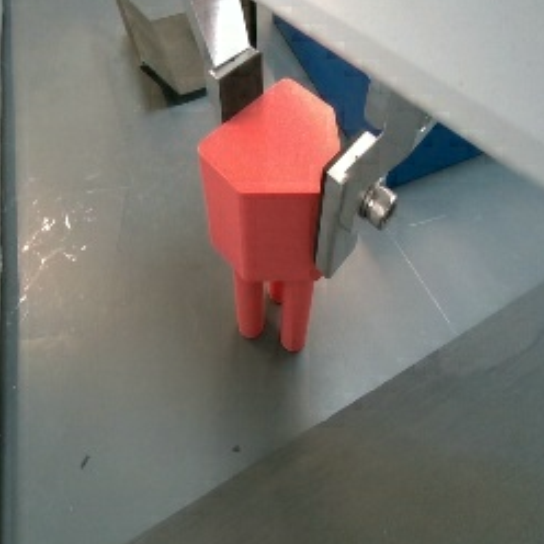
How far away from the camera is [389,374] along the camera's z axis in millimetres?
197

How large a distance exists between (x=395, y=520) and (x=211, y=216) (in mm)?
106

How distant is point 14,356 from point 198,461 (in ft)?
0.40

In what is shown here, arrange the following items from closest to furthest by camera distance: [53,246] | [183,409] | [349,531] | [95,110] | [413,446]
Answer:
[349,531], [413,446], [183,409], [53,246], [95,110]

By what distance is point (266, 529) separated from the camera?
0.418 feet

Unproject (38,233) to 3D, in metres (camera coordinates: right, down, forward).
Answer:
(-0.167, -0.021, 0.241)

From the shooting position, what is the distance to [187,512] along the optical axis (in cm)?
16.0

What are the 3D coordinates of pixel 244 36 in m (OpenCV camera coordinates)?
(-0.011, -0.068, 0.130)

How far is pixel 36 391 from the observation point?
0.621 ft

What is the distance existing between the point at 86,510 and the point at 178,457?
46 mm

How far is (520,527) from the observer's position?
0.311 ft

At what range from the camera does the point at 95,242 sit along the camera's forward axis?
0.24m

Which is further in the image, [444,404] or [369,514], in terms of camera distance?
[444,404]

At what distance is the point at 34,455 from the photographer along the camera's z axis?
17.4 cm

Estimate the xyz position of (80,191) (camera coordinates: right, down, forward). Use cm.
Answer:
(-14.8, -4.6, 26.1)

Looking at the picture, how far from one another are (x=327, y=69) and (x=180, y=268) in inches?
7.24

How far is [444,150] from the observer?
261 mm

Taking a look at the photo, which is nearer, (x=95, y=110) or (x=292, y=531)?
(x=292, y=531)

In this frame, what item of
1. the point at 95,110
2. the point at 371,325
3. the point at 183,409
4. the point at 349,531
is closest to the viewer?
the point at 349,531

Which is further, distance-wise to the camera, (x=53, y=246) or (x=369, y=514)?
(x=53, y=246)

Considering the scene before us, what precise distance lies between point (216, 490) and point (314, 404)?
0.06 metres

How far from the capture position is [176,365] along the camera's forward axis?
0.20 m

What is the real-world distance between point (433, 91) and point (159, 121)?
0.28 meters
